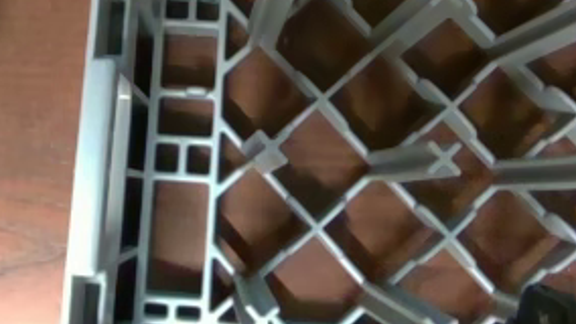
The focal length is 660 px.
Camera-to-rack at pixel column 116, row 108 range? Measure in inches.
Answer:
Somewhere near 7.9 inches.
